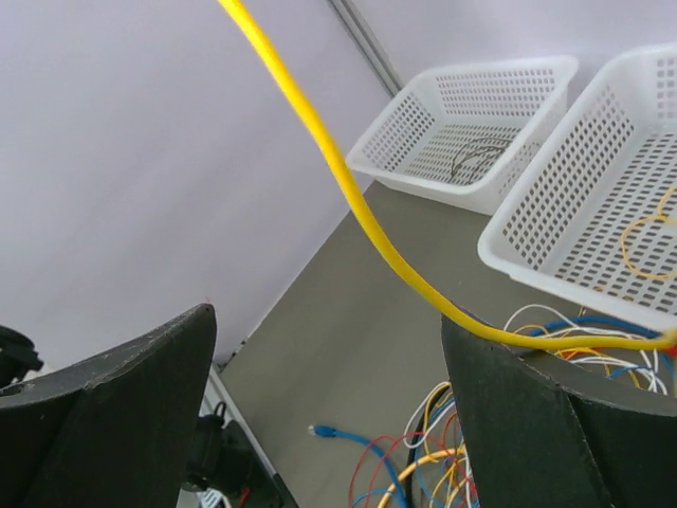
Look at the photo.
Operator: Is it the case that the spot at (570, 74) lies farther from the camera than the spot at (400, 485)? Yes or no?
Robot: yes
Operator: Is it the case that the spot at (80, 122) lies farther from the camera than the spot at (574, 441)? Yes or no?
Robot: yes
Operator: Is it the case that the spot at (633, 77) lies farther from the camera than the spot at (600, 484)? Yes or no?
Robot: yes
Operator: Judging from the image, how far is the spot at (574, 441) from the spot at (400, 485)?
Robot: 464 mm
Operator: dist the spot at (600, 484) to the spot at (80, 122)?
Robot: 784 mm
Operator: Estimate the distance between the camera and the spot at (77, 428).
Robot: 69 mm
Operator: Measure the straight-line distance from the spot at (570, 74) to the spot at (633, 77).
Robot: 73 mm
